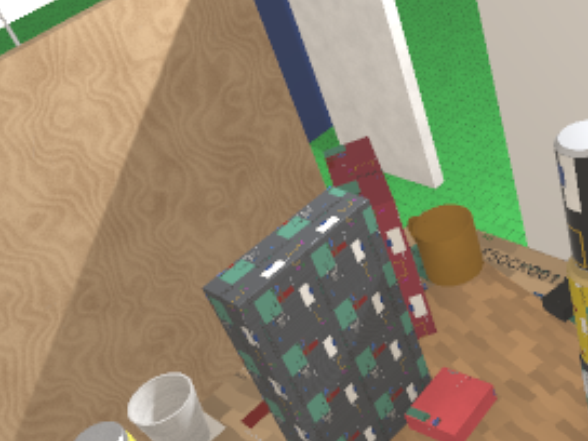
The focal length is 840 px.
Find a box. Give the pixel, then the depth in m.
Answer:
(325,336), 0.848 m

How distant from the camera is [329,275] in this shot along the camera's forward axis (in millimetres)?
831

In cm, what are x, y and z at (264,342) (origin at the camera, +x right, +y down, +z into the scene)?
(-2.7, 11.5, 79.9)

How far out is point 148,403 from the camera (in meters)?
1.071

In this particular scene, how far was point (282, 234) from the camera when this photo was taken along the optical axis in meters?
0.838

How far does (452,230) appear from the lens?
1.184 metres

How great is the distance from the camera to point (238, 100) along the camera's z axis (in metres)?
1.376

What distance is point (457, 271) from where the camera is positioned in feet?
3.694

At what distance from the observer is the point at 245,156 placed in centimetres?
141.0

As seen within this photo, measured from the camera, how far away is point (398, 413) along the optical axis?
95.8cm
